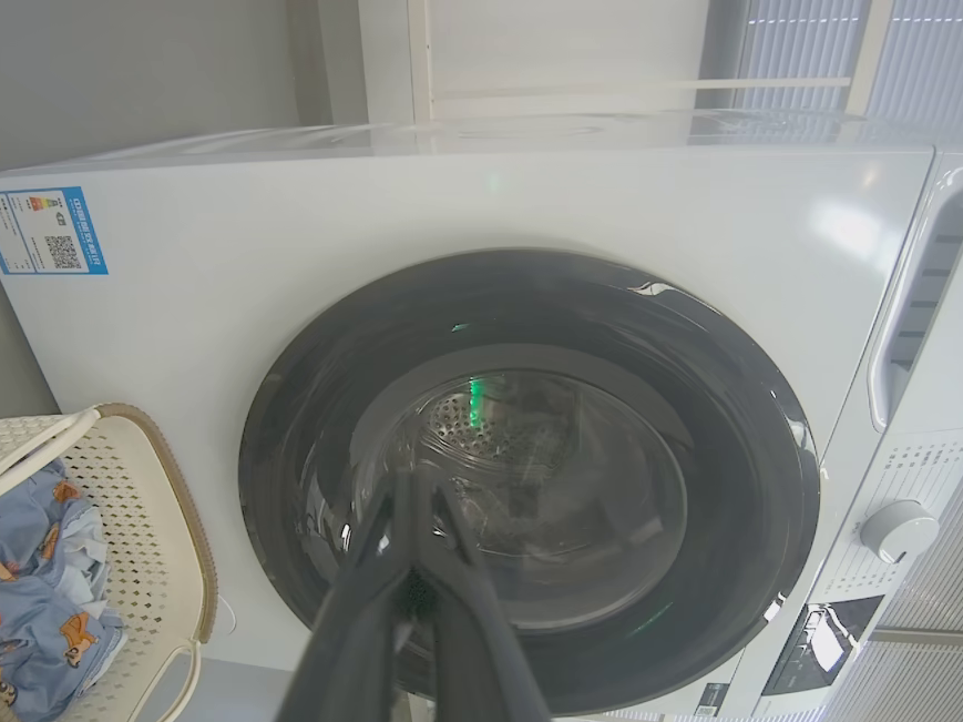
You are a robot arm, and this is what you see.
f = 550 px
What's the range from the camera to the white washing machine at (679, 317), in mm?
Around 327 mm.

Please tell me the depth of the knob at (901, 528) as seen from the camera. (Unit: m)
Depth: 0.406 m.

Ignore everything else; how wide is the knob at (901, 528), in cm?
5.0 cm, roughly.

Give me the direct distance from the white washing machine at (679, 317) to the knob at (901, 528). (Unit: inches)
My estimate is 10.8 in.

